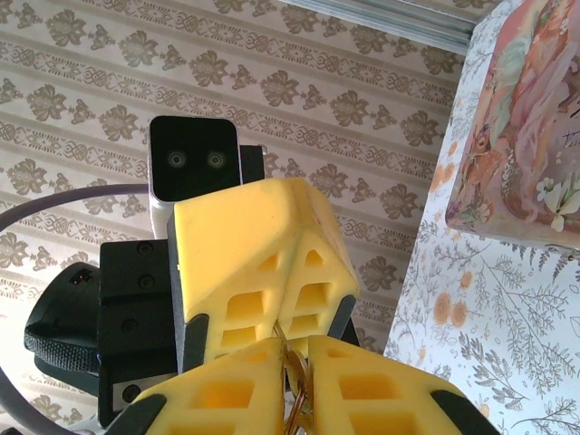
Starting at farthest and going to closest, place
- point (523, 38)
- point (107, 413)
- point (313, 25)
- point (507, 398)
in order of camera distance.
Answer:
point (313, 25) > point (507, 398) > point (523, 38) > point (107, 413)

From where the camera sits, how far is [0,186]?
64.9cm

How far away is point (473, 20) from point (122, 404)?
2.420 ft

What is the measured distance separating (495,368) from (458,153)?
0.303 meters

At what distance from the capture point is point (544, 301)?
278mm

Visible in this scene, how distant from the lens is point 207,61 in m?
0.653

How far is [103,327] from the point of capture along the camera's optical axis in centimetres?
12.8

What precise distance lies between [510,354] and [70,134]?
0.747 metres

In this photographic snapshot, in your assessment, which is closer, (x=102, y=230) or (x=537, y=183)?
(x=537, y=183)

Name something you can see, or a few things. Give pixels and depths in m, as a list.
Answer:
- key (300,394): 0.080 m

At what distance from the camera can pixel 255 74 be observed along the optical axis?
2.149 ft

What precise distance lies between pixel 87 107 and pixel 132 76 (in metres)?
0.102

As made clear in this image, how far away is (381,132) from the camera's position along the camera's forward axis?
66.1cm

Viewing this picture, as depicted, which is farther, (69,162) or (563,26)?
(69,162)

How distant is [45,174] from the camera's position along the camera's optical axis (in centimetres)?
65.2

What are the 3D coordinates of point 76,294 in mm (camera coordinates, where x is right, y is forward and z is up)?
(-121, 196, -43)

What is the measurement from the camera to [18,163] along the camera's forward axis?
0.649 metres

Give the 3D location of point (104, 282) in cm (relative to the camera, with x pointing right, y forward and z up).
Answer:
(-7.1, 13.3, -2.5)
